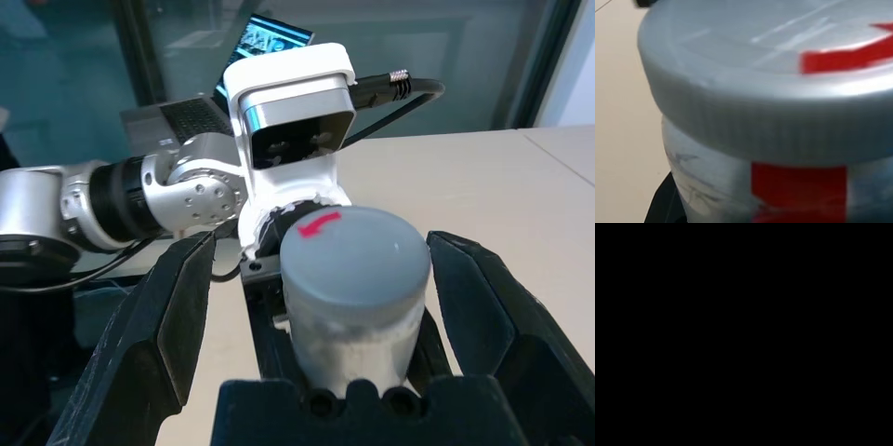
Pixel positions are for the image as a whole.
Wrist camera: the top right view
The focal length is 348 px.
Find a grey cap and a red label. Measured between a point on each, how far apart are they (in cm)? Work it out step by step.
Grey cap: at (755, 18), depth: about 6.5 cm
Red label: at (800, 208), depth: about 6.2 cm
Gap in the image plane: about 3.6 cm
Depth gap = 6.5 - 6.2 = 0.3 cm
Distance = sqrt(gap in the image plane^2 + depth gap^2) = sqrt(3.6^2 + 0.3^2) = 3.6 cm
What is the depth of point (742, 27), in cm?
6.3
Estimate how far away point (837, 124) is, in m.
0.05
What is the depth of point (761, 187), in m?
0.06
